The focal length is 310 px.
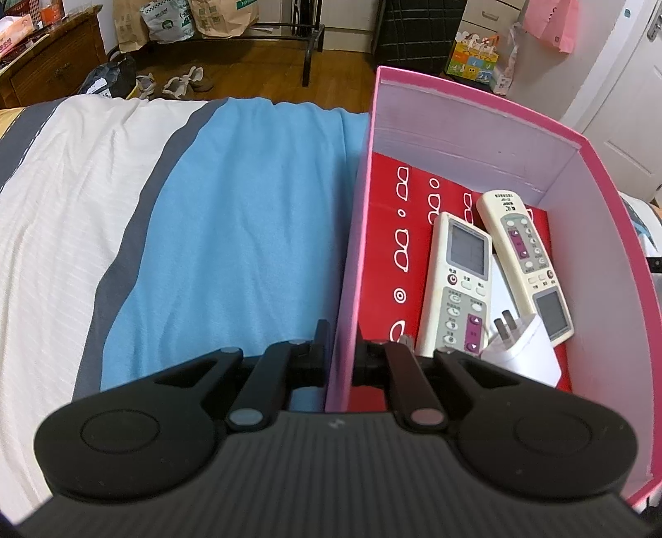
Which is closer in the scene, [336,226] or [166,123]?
[336,226]

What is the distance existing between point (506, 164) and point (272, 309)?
9.34 inches

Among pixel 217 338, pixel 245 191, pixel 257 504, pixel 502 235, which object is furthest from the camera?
pixel 245 191

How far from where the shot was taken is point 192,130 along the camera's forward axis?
0.985 feet

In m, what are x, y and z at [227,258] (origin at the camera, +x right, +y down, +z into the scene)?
(-0.081, 0.003, 0.227)

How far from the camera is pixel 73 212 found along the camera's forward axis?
23.1 centimetres

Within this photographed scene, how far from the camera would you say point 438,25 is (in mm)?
1007

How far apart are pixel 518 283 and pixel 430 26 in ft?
4.324

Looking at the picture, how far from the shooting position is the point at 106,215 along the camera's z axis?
23.4 cm

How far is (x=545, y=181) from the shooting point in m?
0.249

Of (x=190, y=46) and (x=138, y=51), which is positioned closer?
(x=138, y=51)

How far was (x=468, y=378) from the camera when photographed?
71 mm

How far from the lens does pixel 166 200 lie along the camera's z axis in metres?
0.249

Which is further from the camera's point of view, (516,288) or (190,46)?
(190,46)

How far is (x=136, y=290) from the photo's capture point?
0.205 m

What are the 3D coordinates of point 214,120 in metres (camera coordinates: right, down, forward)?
(-0.137, -0.153, 0.313)

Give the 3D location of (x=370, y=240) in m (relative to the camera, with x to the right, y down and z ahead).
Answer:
(0.025, -0.010, 0.212)

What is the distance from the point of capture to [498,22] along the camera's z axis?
1.088 metres

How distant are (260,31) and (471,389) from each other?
1.694 metres

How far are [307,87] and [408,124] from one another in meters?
1.060

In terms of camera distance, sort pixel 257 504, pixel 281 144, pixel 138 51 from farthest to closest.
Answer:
pixel 138 51 → pixel 281 144 → pixel 257 504

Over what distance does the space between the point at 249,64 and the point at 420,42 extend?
0.777m

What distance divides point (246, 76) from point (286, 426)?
1384 millimetres
